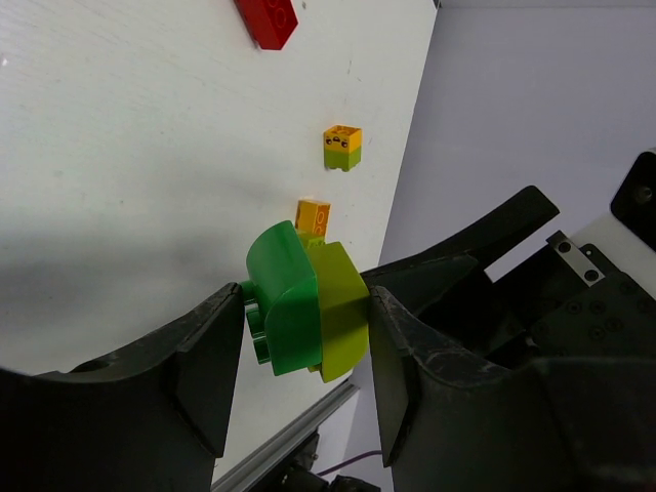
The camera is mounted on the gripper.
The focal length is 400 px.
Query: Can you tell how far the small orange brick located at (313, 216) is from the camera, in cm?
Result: 42.5 centimetres
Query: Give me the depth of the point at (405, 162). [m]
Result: 0.763 metres
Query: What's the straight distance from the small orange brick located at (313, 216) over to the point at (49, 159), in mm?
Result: 259 millimetres
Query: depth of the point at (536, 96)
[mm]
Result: 663 millimetres
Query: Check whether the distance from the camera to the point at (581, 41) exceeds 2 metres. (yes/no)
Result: no
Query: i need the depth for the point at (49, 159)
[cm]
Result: 20.1 centimetres
